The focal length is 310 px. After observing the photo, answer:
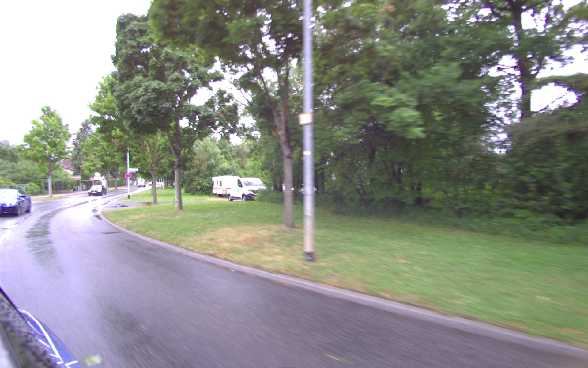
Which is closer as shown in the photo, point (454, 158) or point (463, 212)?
point (454, 158)

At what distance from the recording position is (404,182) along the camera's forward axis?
11172mm

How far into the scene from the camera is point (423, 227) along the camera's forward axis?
9252 millimetres

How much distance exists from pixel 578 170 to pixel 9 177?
52.3 m

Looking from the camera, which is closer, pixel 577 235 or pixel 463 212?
pixel 577 235

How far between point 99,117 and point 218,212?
40.4 ft

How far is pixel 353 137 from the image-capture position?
25.7ft

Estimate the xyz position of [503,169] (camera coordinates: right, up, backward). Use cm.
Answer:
(608, 37, -870)

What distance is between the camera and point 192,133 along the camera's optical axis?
17.4 m

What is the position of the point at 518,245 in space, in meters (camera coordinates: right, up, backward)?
(4.80, -1.27, -6.41)

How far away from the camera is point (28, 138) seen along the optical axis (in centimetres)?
3371

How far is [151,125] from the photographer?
14385 millimetres

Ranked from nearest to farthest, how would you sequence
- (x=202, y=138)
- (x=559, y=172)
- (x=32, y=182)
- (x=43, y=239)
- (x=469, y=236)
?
1. (x=469, y=236)
2. (x=559, y=172)
3. (x=43, y=239)
4. (x=202, y=138)
5. (x=32, y=182)

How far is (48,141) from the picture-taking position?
115 feet

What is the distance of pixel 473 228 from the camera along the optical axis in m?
8.79

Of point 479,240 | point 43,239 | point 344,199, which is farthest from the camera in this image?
point 344,199

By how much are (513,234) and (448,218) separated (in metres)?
2.18

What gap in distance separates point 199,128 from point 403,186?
31.5ft

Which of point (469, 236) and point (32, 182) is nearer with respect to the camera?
point (469, 236)

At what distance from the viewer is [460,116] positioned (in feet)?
29.6

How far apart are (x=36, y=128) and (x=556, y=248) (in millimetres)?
43949

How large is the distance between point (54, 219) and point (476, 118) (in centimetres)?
1796

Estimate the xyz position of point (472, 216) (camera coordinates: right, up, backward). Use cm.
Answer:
(614, -108, -1024)
